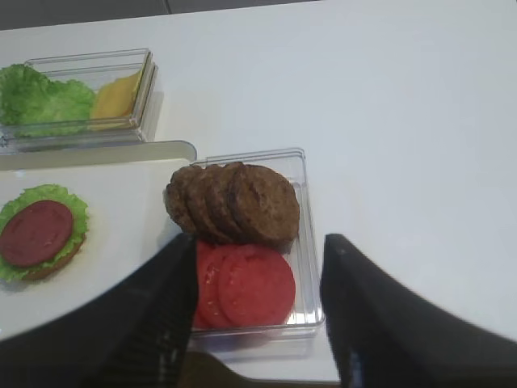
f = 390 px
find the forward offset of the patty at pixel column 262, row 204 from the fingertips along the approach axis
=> Still 27.0 cm.
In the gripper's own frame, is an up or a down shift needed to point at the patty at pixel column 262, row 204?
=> Shift down.
